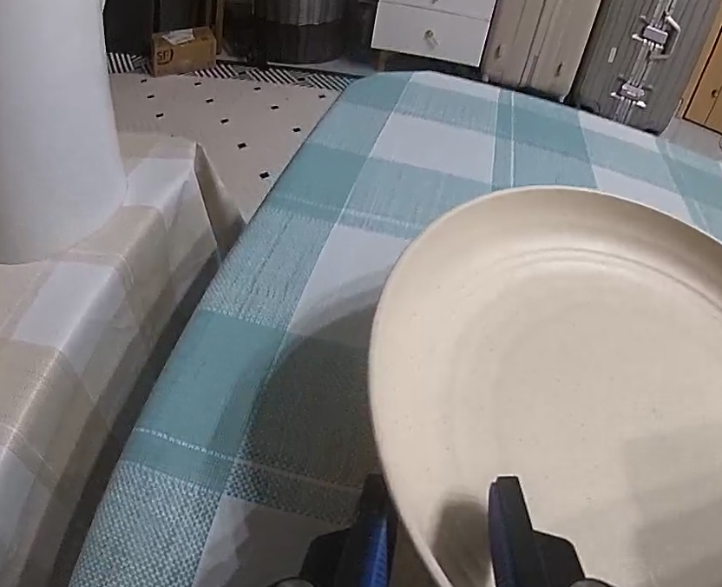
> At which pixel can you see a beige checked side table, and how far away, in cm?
(22, 345), 34 cm
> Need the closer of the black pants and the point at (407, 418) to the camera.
Black pants not found.
